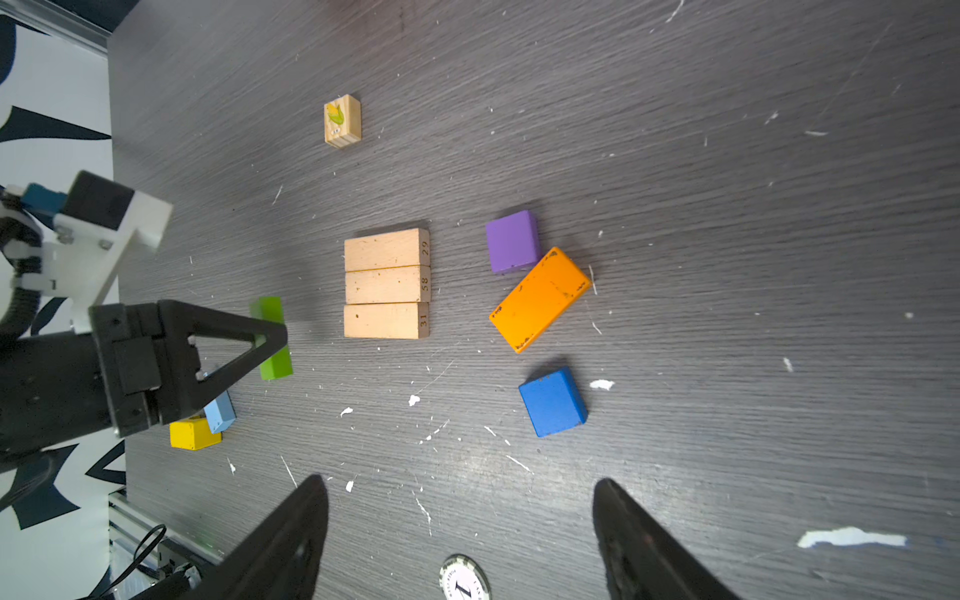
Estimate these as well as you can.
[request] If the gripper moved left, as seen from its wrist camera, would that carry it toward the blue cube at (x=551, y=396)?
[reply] No.
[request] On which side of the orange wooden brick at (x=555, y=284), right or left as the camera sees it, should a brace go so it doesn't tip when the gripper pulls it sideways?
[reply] Left.
